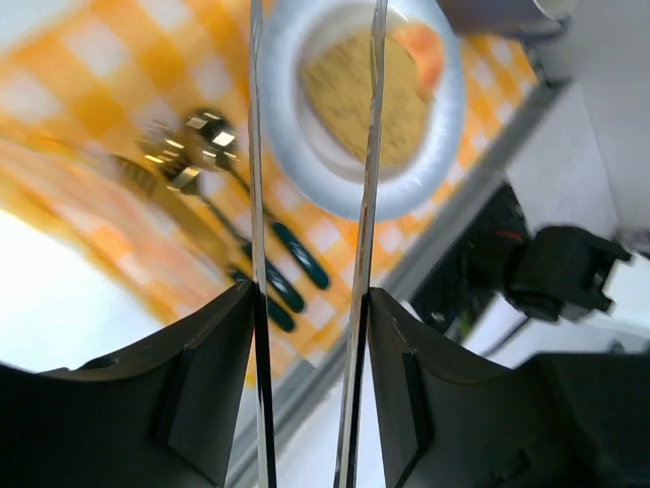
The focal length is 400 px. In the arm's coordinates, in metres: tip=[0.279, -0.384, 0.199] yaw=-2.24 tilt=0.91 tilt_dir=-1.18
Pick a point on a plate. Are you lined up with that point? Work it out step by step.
Plate: at (301, 27)
Where the gripper would land if lowered straight down: (195, 244)
Gap right in the picture ≈ 0.072 m
Gap up in the picture ≈ 0.156 m
Picture right, in the arm's axes = (cos(yaw), sin(yaw)) = (cos(-2.24), sin(-2.24)) = (-0.620, -0.784)
Picture up, in the arm's axes = (-sin(yaw), cos(yaw)) = (0.784, -0.620)
Move = gap right · picture right + gap up · picture up = 0.072 · (-0.620, -0.784) + 0.156 · (0.784, -0.620) = (0.078, -0.153) m
New position = tip + move = (0.279, -0.384) + (0.078, -0.153) = (0.357, -0.537) m
Distance to move = √(0.078² + (-0.153)²) = 0.172 m
Lined up (within 0.02 m)? 0.172 ≥ 0.02, so no
